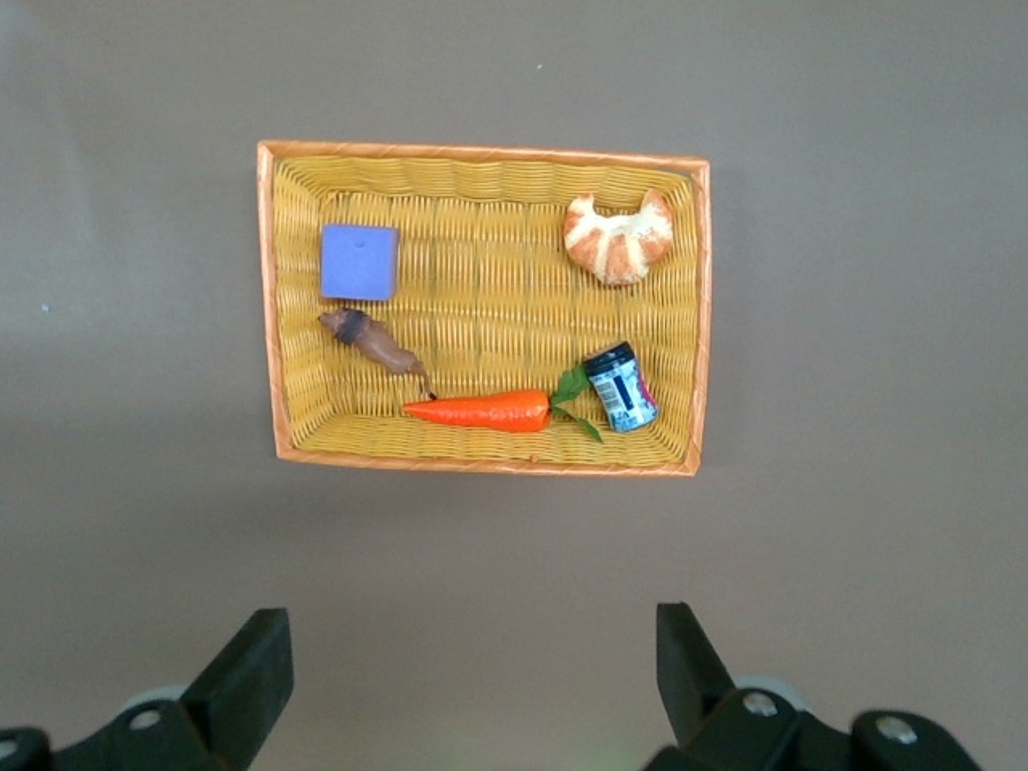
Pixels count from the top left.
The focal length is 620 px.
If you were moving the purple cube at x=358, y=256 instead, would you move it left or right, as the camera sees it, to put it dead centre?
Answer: right
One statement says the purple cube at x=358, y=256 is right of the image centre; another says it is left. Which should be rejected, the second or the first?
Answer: the first
